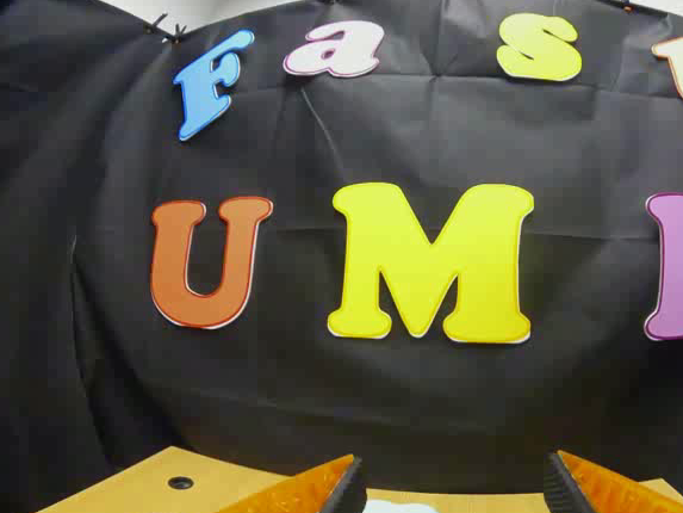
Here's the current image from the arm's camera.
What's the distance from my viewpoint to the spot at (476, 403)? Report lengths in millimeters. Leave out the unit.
534
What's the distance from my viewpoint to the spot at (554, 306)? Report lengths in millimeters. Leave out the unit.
518
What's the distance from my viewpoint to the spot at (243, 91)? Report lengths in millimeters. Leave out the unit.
821
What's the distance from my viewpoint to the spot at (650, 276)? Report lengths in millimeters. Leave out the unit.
469
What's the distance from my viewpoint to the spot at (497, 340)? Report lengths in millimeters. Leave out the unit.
540
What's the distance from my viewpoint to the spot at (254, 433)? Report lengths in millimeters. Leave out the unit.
670
